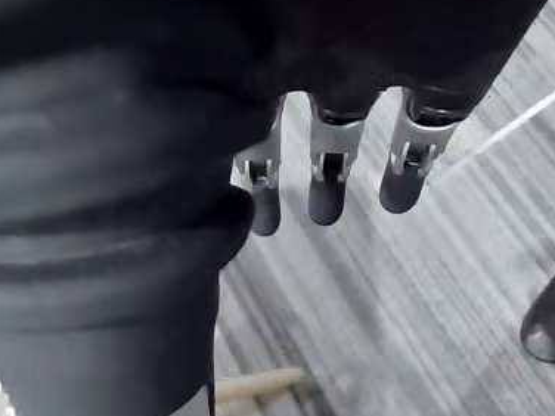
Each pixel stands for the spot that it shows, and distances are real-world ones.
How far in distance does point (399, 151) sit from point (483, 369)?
1.574ft

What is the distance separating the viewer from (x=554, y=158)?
53.9cm

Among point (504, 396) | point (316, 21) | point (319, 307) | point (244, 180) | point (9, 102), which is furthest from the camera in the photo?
point (319, 307)

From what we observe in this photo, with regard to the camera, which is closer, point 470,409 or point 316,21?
point 316,21

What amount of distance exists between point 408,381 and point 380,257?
0.540ft

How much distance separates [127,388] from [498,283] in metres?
0.564

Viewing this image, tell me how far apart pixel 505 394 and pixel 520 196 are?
0.239 m

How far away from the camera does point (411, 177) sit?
0.159 m

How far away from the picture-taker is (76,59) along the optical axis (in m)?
0.045

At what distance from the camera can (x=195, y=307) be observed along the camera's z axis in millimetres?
61

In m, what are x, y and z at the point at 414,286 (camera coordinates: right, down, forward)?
(0.177, 0.103, 0.573)

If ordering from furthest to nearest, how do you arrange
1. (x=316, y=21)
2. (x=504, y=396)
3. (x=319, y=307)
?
(x=319, y=307) > (x=504, y=396) > (x=316, y=21)

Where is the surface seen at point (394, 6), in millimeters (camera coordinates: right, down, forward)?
(18, -30, 72)

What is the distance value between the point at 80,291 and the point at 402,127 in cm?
11.6

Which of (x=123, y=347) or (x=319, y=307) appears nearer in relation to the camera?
(x=123, y=347)

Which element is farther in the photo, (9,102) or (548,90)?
(548,90)

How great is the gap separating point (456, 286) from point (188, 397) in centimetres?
54.9

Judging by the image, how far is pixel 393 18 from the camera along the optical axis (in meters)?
0.074

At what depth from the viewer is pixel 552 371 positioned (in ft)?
1.634

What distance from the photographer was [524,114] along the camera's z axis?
0.561 meters

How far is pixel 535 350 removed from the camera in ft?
1.562

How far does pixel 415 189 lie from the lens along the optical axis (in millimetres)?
166

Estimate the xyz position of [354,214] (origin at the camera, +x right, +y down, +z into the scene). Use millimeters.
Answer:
(106, 10, 620)
